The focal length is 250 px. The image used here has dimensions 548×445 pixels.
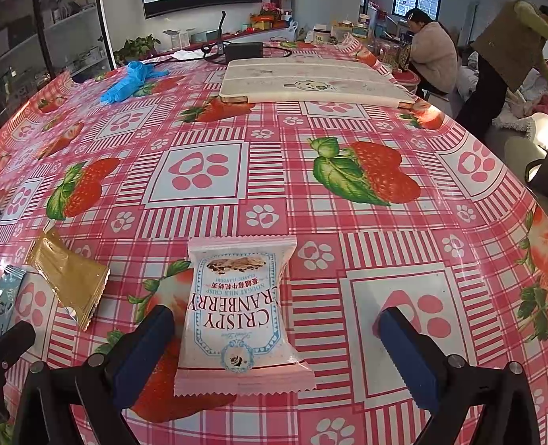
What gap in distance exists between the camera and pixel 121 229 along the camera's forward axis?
14.2cm

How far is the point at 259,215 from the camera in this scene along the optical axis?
0.148 meters

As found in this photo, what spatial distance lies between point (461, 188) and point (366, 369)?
6.70 inches

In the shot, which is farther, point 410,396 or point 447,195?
point 447,195

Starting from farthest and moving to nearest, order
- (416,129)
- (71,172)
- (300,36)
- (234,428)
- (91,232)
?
1. (300,36)
2. (416,129)
3. (71,172)
4. (91,232)
5. (234,428)

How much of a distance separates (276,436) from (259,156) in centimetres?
17.8

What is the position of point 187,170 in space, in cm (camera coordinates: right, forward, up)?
(-6.5, 17.5, 4.0)

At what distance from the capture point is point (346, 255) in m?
0.130

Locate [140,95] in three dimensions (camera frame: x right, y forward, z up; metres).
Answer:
(-0.206, 0.302, 0.200)

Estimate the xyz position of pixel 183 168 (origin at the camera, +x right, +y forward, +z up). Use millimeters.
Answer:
(-69, 177, 42)

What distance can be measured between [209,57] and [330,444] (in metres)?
0.562

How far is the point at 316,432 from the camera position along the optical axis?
0.075 metres

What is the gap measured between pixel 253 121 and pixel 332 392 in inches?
8.74

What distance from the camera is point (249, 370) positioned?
0.080m

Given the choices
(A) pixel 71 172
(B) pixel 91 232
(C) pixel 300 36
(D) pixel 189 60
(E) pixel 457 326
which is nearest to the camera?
(E) pixel 457 326

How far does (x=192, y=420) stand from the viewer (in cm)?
7.7

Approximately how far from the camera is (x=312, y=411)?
81 millimetres

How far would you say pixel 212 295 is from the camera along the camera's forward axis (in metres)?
0.097

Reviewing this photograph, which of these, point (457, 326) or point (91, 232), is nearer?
point (457, 326)

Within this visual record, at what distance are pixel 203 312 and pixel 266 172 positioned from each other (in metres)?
0.109

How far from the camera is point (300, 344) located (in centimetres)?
10.1

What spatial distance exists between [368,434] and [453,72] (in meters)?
2.099

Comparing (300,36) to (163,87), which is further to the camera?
(300,36)
